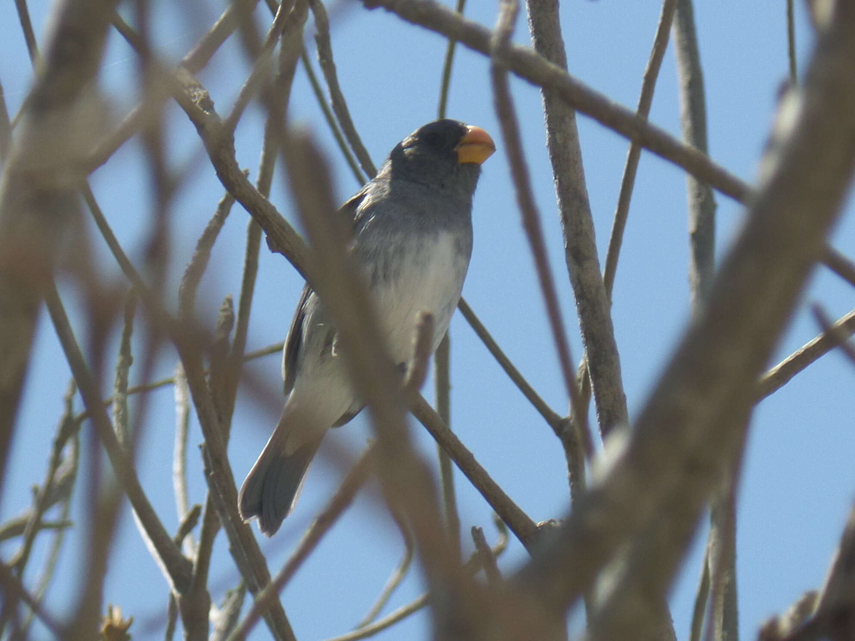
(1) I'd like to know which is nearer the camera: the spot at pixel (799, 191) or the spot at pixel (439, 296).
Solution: the spot at pixel (799, 191)
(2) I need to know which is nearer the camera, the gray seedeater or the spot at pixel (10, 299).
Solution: the spot at pixel (10, 299)
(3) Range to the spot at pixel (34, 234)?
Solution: 17.2cm
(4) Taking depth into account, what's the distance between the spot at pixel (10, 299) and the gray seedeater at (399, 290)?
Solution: 19.7cm
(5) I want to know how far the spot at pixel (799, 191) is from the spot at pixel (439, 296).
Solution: 20.0cm
